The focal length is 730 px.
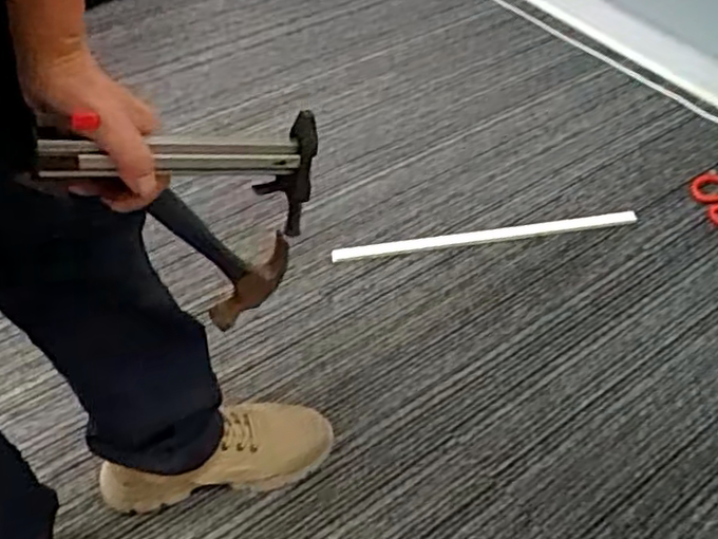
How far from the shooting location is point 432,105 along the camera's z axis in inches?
58.30

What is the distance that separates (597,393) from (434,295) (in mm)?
275

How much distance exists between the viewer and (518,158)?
53.49 inches

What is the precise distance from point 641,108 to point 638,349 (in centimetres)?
58.2

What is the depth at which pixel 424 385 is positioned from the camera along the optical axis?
1.022 m

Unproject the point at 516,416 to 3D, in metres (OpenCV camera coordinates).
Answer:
(0.220, 0.205, 1.021)

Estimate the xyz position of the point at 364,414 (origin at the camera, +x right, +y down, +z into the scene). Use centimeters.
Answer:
(0.8, 19.5, 98.7)

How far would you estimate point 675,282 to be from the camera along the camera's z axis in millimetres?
1205

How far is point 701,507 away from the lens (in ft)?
3.127

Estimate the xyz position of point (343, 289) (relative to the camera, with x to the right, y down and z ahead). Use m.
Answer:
(-0.024, 0.031, 1.148)

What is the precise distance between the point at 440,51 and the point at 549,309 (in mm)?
720

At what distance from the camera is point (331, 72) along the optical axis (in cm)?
156.7

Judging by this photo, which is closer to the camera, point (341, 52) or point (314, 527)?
point (314, 527)

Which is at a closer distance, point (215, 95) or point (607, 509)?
point (607, 509)

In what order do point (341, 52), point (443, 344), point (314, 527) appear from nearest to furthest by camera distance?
point (314, 527), point (443, 344), point (341, 52)

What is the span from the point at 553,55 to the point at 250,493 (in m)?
1.141

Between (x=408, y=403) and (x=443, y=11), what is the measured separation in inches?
42.41

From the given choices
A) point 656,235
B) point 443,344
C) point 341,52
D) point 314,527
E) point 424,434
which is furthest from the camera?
point 341,52

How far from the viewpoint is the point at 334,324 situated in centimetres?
110.6

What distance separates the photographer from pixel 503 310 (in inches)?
44.67

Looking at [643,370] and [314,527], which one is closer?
[314,527]

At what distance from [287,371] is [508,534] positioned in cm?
37.0

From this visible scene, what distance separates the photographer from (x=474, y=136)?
1412 mm
